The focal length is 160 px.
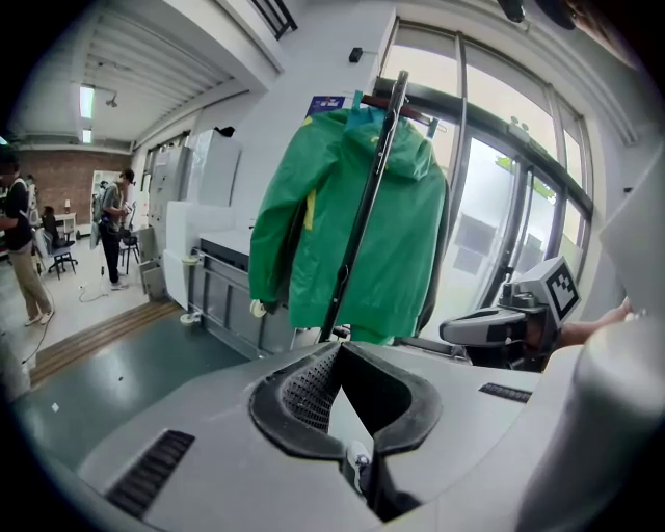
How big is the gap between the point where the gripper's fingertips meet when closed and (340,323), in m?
0.36

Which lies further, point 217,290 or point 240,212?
point 240,212

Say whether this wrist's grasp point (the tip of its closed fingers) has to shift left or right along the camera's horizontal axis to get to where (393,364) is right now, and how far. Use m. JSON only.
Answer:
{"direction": "right", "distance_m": 0.021}

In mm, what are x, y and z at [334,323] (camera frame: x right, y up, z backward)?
(-4, -131, -338)

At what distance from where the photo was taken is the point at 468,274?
130.1cm

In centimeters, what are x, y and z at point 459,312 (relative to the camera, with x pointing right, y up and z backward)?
(131.3, -50.2, -137.7)

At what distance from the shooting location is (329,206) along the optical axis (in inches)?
15.54

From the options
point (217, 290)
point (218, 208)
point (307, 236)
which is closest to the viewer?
point (307, 236)

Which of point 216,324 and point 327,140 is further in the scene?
point 216,324

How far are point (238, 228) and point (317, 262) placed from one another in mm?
1380

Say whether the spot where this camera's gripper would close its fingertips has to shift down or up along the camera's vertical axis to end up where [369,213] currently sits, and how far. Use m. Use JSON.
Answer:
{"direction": "up", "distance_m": 0.150}

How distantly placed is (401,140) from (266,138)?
1465mm

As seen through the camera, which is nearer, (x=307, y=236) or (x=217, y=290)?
(x=307, y=236)

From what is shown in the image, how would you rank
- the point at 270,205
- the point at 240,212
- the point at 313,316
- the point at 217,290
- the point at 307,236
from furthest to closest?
the point at 240,212
the point at 217,290
the point at 313,316
the point at 307,236
the point at 270,205

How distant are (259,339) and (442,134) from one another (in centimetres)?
245.7

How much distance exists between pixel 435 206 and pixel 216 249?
1340mm

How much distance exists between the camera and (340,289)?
30.7 centimetres

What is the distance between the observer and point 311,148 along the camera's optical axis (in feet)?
1.08

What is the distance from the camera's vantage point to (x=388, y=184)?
374mm

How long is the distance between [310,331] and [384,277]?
1.25m

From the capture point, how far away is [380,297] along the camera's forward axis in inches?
17.02

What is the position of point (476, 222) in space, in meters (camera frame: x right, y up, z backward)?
(1.366, 0.411, -1.200)

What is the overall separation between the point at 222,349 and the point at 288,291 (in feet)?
3.48

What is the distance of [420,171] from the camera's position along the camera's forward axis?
0.34 m

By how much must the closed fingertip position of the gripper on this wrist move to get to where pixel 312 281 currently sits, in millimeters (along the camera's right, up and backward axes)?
(-71, 11, -301)

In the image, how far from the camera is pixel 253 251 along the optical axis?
0.39 metres

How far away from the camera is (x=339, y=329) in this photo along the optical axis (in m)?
1.33
